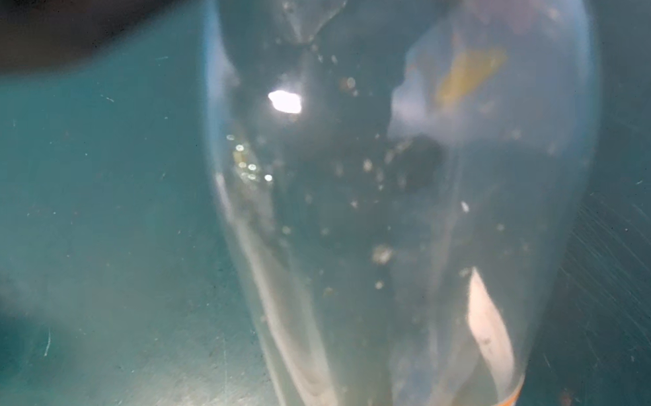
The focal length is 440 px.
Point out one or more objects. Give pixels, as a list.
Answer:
- bottle (391,208)

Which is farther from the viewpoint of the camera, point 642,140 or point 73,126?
point 73,126

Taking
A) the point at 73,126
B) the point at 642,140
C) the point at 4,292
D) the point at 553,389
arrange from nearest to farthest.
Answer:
the point at 553,389
the point at 642,140
the point at 4,292
the point at 73,126

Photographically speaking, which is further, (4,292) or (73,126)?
(73,126)

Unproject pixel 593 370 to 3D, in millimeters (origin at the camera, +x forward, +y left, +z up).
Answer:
(194, -128, -74)

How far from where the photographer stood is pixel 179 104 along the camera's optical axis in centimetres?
29.1

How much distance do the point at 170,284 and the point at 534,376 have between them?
19.9 cm

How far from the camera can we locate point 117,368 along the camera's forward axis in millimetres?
251

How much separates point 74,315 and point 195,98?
0.454 feet

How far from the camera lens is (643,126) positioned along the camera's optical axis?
0.221 m

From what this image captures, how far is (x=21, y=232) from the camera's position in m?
0.290

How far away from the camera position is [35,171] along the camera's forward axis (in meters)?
0.301

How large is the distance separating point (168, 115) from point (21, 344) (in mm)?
151

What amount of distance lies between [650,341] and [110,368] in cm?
27.9

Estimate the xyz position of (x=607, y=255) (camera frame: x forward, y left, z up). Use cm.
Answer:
(20.8, -14.1, -2.4)

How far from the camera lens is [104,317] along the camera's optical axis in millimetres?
261

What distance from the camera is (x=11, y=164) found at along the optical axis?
307 millimetres

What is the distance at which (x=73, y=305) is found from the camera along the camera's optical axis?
0.268m
